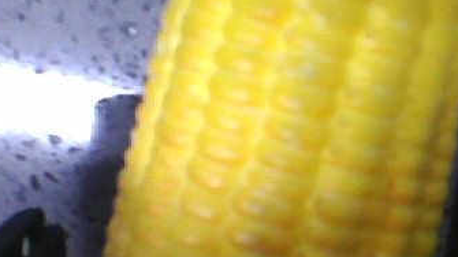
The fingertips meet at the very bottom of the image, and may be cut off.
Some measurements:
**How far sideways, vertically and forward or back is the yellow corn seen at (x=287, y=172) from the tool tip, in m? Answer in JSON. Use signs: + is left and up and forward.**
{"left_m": -0.004, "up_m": 0.027, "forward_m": -0.020}

